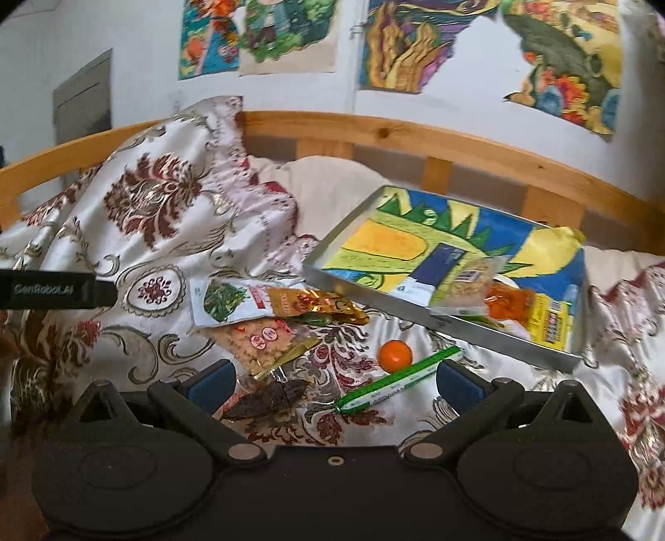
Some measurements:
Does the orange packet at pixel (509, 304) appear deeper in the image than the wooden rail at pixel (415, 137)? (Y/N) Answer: N
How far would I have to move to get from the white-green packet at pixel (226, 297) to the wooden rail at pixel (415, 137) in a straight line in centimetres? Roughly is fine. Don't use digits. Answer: forty-one centimetres
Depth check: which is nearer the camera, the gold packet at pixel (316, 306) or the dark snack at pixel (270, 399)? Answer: the dark snack
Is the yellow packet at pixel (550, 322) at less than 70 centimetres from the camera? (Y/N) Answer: Y
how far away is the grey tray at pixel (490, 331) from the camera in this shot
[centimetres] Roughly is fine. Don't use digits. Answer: twenty-eight centimetres
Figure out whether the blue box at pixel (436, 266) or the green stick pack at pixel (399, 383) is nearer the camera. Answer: the green stick pack
